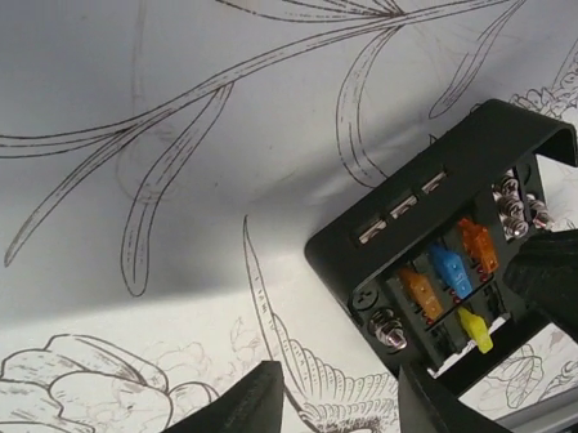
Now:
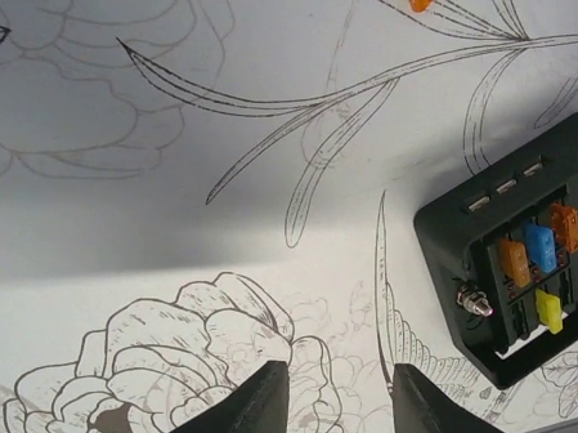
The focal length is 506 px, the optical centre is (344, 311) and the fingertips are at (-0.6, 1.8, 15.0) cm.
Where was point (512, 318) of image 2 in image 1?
[436, 342]
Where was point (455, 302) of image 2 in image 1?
[367, 329]
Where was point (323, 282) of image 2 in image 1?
[191, 326]
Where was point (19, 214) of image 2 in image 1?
out of view
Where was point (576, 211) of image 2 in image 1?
[486, 230]
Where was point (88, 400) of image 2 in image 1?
out of view
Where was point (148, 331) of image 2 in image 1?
out of view
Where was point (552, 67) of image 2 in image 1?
[441, 44]
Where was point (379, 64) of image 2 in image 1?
[201, 69]
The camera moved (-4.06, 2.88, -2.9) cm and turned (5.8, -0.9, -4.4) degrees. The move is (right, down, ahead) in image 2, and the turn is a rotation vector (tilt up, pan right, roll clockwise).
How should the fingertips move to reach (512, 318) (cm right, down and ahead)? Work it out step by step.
In image 1: (436, 342)
Lens distortion: small
Without the rotation = (436, 342) rotated by (-5.8, 0.9, 4.4) degrees = (441, 401)
Parallax in y = 401 - 318 = 83 px
Pixels from centre = 401 - 311 = 90 px
Depth = (focal length × move down - pixels from centre × move ahead) / parallax = (506 × 2.88 - 90 × (-2.9)) / 83 = (1457.28 - (-261)) / 83 = 1718.28 / 83 = 20.7 cm
Right of the camera = (x - centre x) × depth / focal length = (512 - 344) × 20.7 / 506 = 6.9 cm
Down from the camera = (y - centre y) × depth / focal length = (318 - 311) × 20.7 / 506 = 0.3 cm
From the fingertips = (right, down, depth) - fingertips = (6.9, 0.3, 20.7) - (-0.6, 1.8, 15.0) = (7.5, -1.5, 5.7) cm
Between the fingers? no
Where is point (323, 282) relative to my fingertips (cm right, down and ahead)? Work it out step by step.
In image 1: (191, 326)
Lens distortion: small
Without the rotation = (191, 326) rotated by (-5.8, 0.9, 4.4) degrees = (196, 366)
Parallax in x = 196 - 323 = -127 px
Pixels from centre = 196 - 344 = -148 px
Depth = (focal length × move right - pixels from centre × move ahead) / parallax = (506 × (-4.06) - (-148) × (-2.9)) / (-127) = (-2054.36 - 429.2) / (-127) = -2483.56 / (-127) = 19.6 cm
Right of the camera = (x - centre x) × depth / focal length = (323 - 344) × 19.6 / 506 = -0.8 cm
Down from the camera = (y - centre y) × depth / focal length = (282 - 311) × 19.6 / 506 = -1.1 cm
From the fingertips = (right, down, depth) - fingertips = (-0.8, -1.1, 19.6) - (-0.6, 1.8, 15.0) = (-0.2, -2.9, 4.6) cm
Between the fingers? no
